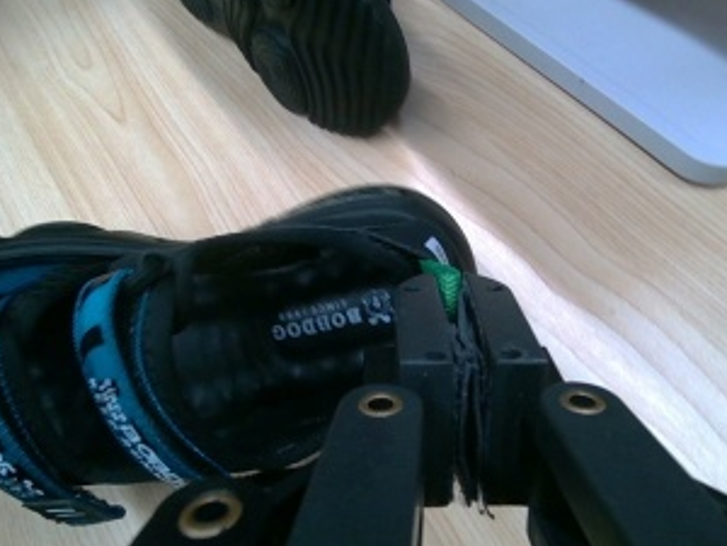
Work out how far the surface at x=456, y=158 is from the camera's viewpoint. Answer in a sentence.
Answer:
The surface at x=456, y=158 appears at a camera distance of 9.7 inches.
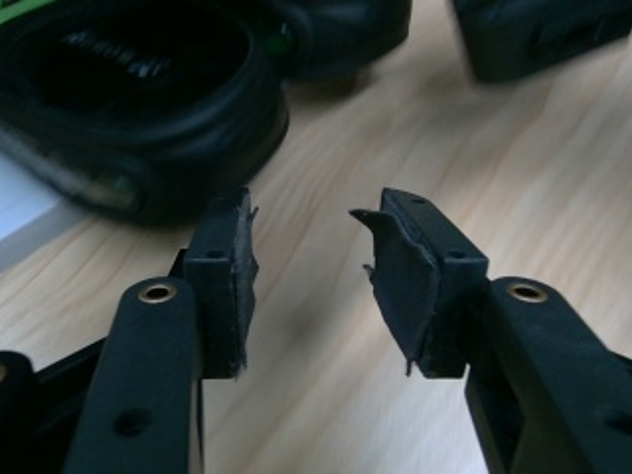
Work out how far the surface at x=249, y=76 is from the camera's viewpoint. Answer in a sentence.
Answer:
The surface at x=249, y=76 appears at a camera distance of 4.5 inches.
